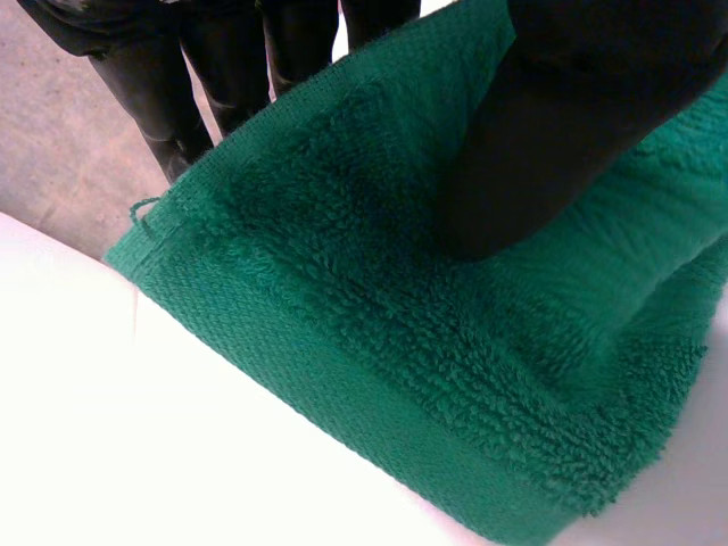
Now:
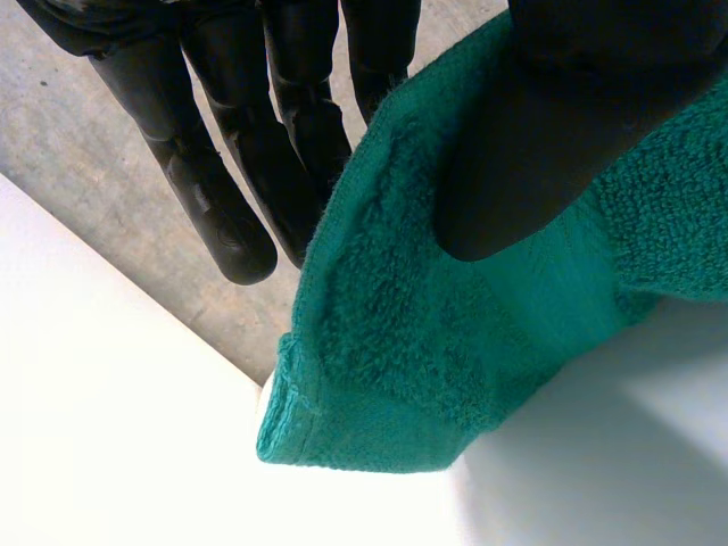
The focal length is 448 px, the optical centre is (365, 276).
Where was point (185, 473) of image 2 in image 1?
[68, 363]
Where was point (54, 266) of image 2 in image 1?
out of view
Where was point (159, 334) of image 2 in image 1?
[3, 239]
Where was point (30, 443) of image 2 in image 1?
out of view
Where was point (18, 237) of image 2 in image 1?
out of view
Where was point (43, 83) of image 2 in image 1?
out of view
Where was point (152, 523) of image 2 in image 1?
[42, 407]
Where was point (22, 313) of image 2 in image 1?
out of view
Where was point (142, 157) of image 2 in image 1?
out of view
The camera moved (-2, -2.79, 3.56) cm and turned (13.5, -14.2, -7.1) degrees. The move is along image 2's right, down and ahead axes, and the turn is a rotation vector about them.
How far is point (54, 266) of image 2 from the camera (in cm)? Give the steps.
Match in image 1: out of view, so can't triangulate
Depth by eye ≈ 50.6 cm
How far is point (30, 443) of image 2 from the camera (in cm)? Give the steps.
Match in image 1: out of view, so can't triangulate
Depth by eye ≈ 33.1 cm
